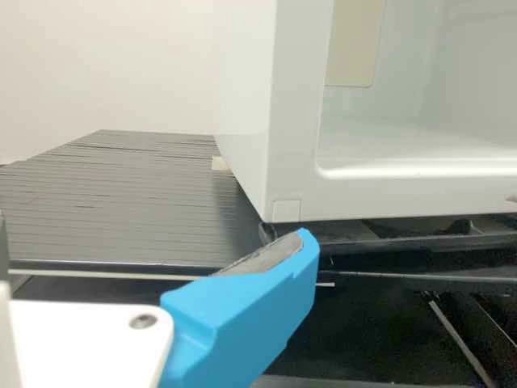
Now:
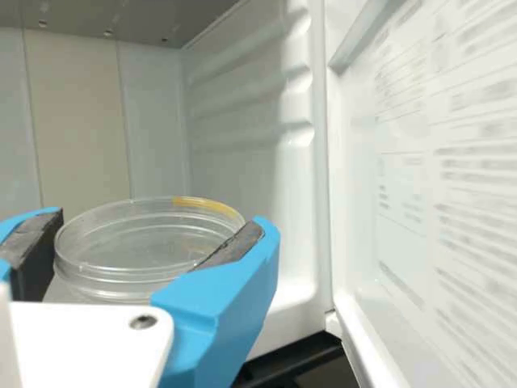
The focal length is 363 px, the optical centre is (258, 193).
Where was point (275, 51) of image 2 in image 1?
out of view
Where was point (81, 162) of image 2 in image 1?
[345, 19]
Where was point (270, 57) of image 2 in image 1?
out of view
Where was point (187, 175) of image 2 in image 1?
[430, 47]
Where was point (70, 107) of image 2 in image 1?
out of view
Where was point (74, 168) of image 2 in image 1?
[339, 25]
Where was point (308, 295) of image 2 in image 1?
out of view
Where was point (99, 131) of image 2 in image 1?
out of view
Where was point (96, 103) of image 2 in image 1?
out of view
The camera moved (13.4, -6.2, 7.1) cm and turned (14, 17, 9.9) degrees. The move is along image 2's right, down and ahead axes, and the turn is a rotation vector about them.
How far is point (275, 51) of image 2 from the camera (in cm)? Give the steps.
In image 1: out of view, so can't triangulate
Estimated depth ≈ 29.8 cm
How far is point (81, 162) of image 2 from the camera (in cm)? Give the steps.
In image 1: (345, 19)
Lens distortion: small
Corrected for the turn = (345, 19) rotated by (-14, -17, -9.9) degrees = (212, 118)
Parallax in x = 212 − 81 = 131 px
Pixels from centre = 212 − 258 = -46 px
Depth = (focal length × move right − pixels from centre × move ahead) ÷ parallax = (363 × 13.4 − (-46) × 7.1) ÷ 131 = (4864.2 − (-326.6)) ÷ 131 = 5190.8 ÷ 131 = 39.6 cm
